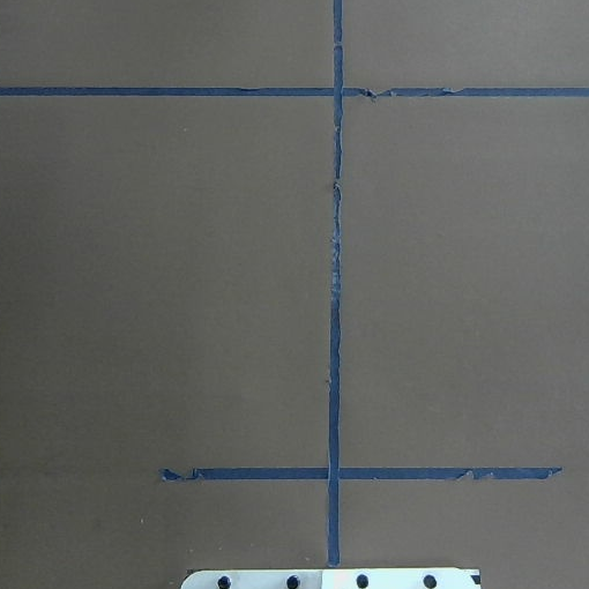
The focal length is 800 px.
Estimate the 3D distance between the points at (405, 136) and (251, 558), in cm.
44.9
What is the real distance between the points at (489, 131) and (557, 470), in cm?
35.8
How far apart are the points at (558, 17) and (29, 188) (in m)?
0.62
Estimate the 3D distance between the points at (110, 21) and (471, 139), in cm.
43.8
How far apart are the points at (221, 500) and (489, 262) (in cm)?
35.0
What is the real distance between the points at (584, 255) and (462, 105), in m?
0.21
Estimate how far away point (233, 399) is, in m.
0.78
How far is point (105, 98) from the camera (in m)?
0.90
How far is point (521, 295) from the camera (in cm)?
82.1
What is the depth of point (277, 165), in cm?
86.6
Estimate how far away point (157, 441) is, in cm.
76.7
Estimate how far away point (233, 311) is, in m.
0.81
